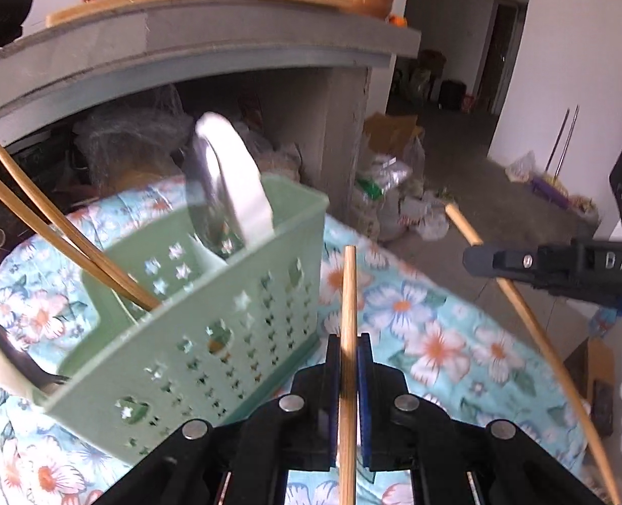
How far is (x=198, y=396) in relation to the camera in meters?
0.15

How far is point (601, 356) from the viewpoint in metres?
0.55

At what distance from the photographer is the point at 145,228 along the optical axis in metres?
0.16

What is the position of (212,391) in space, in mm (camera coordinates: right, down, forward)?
(-60, 79, 162)

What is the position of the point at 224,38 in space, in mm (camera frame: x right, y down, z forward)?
(-123, -280, 327)

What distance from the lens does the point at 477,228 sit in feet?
4.54

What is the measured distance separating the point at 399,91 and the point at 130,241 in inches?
177.64

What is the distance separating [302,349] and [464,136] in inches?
127.88

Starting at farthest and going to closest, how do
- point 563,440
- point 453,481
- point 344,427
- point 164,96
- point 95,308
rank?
point 164,96, point 563,440, point 95,308, point 344,427, point 453,481

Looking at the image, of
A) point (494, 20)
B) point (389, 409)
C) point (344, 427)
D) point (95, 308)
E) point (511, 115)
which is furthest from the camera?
point (494, 20)

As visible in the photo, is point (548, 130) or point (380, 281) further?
point (548, 130)

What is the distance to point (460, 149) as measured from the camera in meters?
2.37

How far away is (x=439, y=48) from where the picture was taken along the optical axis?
12.188 ft

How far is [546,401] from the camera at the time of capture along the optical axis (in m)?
0.21

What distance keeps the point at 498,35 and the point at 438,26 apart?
0.95 metres

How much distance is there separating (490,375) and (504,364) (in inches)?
0.96

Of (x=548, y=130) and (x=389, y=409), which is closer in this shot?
(x=389, y=409)

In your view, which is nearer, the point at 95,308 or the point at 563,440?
the point at 95,308

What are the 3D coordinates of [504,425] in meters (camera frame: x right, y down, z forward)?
(0.047, 0.043, 0.057)

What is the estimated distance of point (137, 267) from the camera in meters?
0.16

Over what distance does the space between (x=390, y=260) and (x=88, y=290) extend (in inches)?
11.96

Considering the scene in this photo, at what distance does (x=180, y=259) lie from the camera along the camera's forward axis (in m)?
0.19

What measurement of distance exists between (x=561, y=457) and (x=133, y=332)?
329 mm
